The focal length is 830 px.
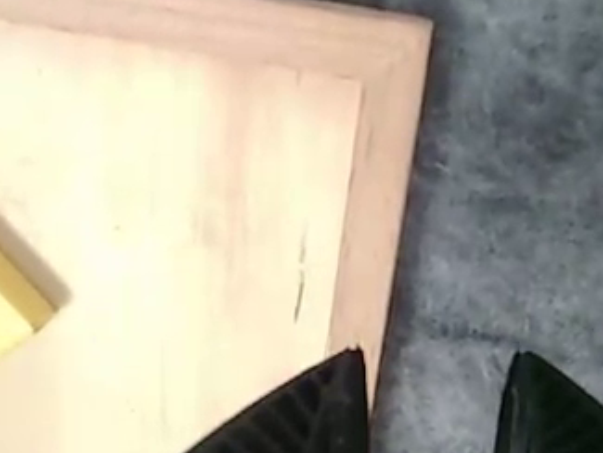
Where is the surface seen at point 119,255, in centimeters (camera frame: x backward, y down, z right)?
(-16.1, 0.5, -3.3)

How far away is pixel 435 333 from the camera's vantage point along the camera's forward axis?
0.522 ft

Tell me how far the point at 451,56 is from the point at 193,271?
6.2cm

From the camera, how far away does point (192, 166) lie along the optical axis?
153mm

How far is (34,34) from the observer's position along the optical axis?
14.9 cm

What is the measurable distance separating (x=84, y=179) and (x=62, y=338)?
3.3 cm

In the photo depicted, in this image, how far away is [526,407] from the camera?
0.379 ft

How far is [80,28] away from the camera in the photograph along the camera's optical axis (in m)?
0.139

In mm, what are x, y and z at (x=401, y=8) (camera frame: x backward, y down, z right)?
(-139, -36, 17)

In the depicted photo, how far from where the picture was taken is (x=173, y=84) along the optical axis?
149 mm

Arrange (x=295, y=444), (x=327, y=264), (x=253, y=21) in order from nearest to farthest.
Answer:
(x=295, y=444) → (x=253, y=21) → (x=327, y=264)

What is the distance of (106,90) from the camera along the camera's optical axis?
151mm

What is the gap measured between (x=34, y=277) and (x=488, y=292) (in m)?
0.085

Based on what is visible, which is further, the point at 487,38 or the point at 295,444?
the point at 487,38

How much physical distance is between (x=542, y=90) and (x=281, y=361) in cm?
7.1

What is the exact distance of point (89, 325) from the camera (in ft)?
0.550

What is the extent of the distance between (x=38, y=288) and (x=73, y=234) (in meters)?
0.014

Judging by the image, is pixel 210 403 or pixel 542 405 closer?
pixel 542 405

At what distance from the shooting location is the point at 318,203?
0.152 m

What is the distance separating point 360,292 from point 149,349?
4.5cm

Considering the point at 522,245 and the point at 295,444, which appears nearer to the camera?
the point at 295,444

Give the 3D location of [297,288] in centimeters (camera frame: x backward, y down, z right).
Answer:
(-15.8, 1.2, -0.1)

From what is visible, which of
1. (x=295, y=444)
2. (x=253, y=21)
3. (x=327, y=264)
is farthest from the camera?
(x=327, y=264)
